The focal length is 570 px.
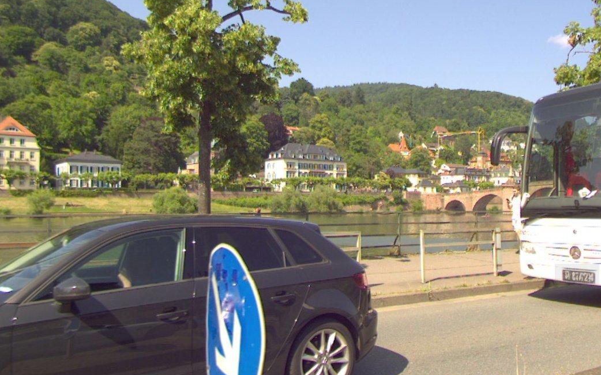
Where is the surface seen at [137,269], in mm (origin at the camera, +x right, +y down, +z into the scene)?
(-1461, 709, 5109)

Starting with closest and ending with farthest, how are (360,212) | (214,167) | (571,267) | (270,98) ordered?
1. (571,267)
2. (270,98)
3. (214,167)
4. (360,212)

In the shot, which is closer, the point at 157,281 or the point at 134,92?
the point at 157,281

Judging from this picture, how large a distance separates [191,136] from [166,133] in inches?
21.1

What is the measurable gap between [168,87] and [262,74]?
1.86m

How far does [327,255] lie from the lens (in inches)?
180

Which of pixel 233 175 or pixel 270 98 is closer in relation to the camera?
pixel 270 98

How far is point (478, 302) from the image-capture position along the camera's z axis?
8.93 m

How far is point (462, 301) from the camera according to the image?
29.7 feet

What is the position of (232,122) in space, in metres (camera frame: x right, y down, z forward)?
(-1.22, -1.11, 10.19)

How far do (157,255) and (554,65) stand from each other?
52.8 ft

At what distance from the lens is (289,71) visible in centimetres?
1084

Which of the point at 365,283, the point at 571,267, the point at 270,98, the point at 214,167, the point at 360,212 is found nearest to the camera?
the point at 365,283

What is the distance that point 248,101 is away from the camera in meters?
11.5

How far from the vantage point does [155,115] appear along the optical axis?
9.84 m

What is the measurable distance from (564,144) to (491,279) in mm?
2701

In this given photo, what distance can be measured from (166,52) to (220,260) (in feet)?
25.8

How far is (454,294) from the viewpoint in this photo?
31.5 ft

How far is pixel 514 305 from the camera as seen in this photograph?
863cm

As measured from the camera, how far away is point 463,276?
11.0 meters

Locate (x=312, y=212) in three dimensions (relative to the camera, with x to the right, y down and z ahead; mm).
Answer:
(279, 556, 12867)

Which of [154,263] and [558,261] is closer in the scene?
[154,263]

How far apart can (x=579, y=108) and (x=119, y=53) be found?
8.20 m
